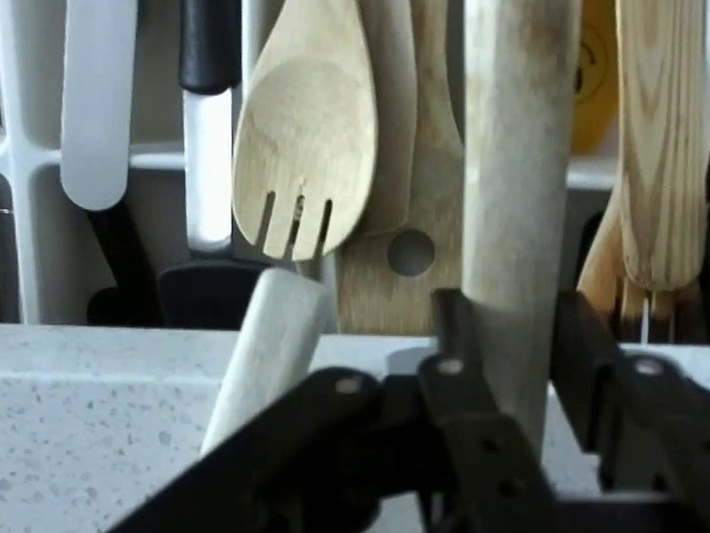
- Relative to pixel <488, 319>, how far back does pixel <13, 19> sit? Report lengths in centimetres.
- roughly 11.9 centimetres
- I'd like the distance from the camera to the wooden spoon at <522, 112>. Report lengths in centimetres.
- roughly 14.9 centimetres
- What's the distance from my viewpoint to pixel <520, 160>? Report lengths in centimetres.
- roughly 15.1 centimetres
